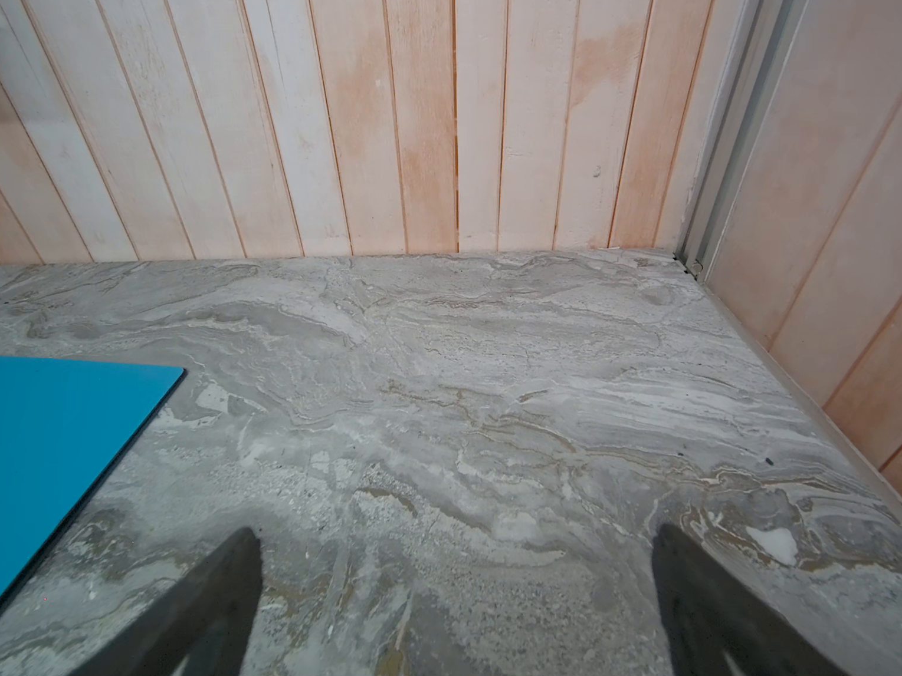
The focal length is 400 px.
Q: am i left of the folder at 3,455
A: no
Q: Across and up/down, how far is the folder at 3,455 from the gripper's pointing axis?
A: left by 29.0 cm, down by 10.1 cm
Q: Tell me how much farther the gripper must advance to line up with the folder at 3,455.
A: about 13.5 cm
